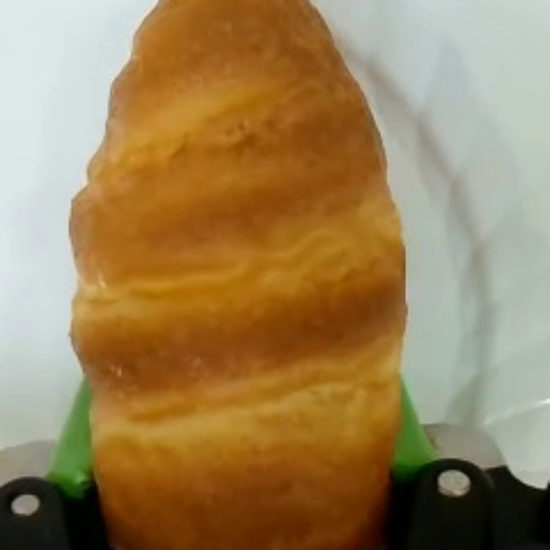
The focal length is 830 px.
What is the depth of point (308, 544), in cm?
10.5
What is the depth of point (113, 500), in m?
0.110
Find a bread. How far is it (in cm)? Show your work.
Pixel: (234, 221)
Edge pixels: (72, 323), (404, 323)
Size in pixels = 404 - 72 = 332 px
True size ≈ 4.7 cm
Depth = focal length * true size / size in pixels = 830 * 4.7 / 332 = 11.8 cm
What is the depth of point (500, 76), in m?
0.131
